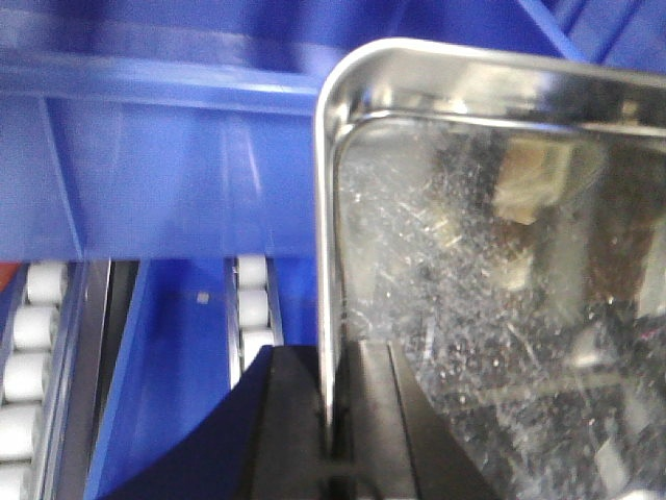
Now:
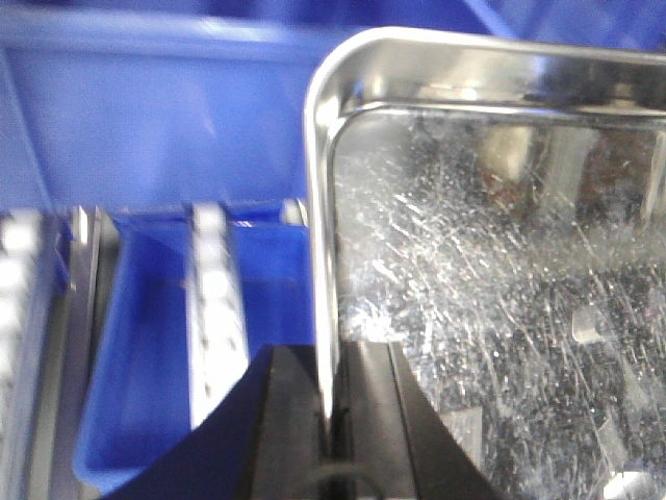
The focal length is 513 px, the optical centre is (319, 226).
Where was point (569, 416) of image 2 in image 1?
[568, 427]
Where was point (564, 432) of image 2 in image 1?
[562, 443]
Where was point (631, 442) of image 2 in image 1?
[629, 454]
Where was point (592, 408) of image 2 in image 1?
[590, 420]
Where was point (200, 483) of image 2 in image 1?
on the gripper
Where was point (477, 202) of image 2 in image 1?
[479, 212]
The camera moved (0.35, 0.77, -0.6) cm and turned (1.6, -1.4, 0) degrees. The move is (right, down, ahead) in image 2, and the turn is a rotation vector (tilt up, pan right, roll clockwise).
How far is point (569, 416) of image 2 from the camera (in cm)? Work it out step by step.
Match in image 1: (568, 427)
Lens distortion: small
With the camera's turn undone = (568, 427) rotated by (-1.6, 1.4, 0) degrees = (587, 446)
Shift in y = 446 - 416 = 30 px
Pixels from centre = 446 - 226 = 220 px
Depth = (focal length * move down - pixels from centre * move ahead) / shift = (513 * 0.77 - 220 * (-0.6)) / 30 = (395.01 - (-132)) / 30 = 527.01 / 30 = 17.6 cm
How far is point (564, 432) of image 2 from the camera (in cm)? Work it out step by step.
Match in image 1: (562, 443)
Lens distortion: small
With the camera's turn undone = (562, 443) rotated by (-1.6, 1.4, 0) degrees = (581, 463)
Shift in y = 463 - 432 = 31 px
Pixels from centre = 463 - 226 = 237 px
Depth = (focal length * move down - pixels from centre * move ahead) / shift = (513 * 0.77 - 237 * (-0.6)) / 31 = (395.01 - (-142.2)) / 31 = 537.21 / 31 = 17.3 cm
